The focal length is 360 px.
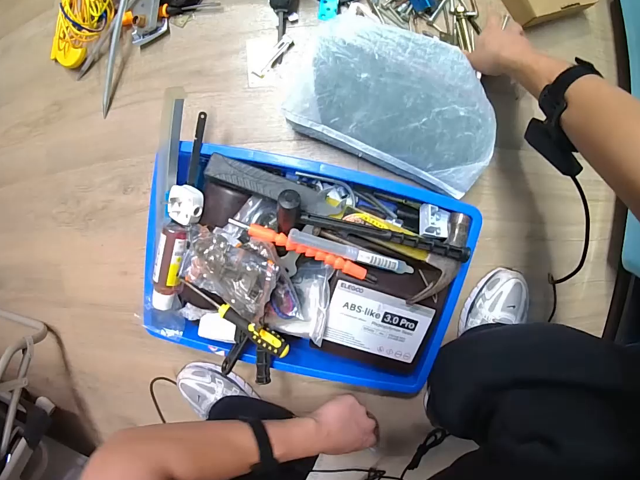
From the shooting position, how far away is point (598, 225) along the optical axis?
1.655ft

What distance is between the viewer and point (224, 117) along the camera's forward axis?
504 mm

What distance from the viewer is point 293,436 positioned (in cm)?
40.1

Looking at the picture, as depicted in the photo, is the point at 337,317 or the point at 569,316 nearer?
the point at 337,317

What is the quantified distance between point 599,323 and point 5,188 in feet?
4.156

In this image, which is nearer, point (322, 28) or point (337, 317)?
point (322, 28)

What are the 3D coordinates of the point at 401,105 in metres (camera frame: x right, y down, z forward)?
(0.095, -0.161, 0.399)

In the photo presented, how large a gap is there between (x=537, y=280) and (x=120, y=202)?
72.5cm

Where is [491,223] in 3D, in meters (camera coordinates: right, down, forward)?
(0.267, -0.031, 0.519)

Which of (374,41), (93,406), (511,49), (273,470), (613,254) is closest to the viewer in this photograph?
(511,49)

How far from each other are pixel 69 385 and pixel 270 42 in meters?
0.833

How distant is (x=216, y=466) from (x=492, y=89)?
62.7cm

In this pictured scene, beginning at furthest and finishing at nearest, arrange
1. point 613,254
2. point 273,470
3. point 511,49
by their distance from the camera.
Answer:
point 613,254 > point 273,470 > point 511,49

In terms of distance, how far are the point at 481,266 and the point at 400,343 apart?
195 millimetres

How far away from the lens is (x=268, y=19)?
1.534 feet

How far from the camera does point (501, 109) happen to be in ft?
1.573

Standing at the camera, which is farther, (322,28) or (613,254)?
(613,254)

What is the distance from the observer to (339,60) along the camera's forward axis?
0.381 m

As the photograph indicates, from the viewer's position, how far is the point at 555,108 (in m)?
0.259

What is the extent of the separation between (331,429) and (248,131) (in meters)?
0.437

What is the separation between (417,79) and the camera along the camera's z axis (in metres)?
0.380

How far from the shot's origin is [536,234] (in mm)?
521

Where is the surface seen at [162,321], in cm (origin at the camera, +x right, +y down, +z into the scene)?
(-23.8, 11.8, 49.4)
